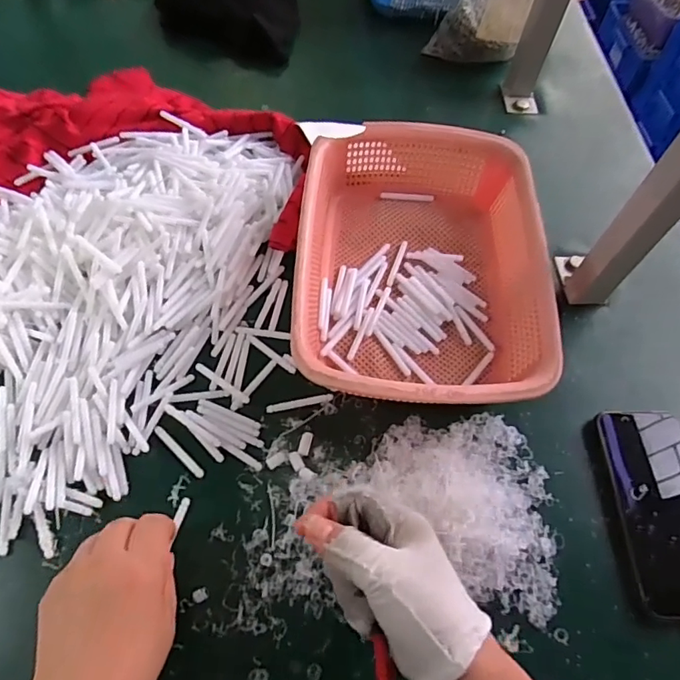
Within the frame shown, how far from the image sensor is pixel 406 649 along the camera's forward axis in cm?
29.5

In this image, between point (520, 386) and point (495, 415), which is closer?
point (520, 386)

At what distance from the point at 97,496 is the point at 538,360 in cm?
37.0

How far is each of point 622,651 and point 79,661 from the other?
0.363m

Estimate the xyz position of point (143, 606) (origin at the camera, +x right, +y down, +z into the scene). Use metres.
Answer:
(-0.118, 0.160, 0.311)

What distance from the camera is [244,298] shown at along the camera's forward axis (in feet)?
1.656

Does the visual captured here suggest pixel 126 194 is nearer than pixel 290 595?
No

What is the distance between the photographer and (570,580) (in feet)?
1.292

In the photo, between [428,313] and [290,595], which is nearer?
[290,595]

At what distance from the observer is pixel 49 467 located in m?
0.413

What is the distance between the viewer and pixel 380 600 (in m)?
0.290

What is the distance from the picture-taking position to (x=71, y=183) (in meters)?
0.540

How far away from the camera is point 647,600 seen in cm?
38.5

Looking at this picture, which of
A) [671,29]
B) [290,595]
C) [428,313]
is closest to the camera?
[290,595]

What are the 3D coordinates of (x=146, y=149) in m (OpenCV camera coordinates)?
(-0.213, -0.209, 0.572)

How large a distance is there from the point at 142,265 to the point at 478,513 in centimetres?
36.5

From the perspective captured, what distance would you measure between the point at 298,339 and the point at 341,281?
0.125m

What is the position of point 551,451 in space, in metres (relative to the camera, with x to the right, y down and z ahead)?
(0.183, 0.096, 0.450)

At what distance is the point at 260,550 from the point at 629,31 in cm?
165.1

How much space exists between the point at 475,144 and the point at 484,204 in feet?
0.213

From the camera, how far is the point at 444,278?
0.523m

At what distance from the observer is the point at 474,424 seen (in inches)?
17.65

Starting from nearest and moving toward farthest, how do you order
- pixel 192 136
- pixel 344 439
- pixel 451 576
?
pixel 451 576 → pixel 344 439 → pixel 192 136
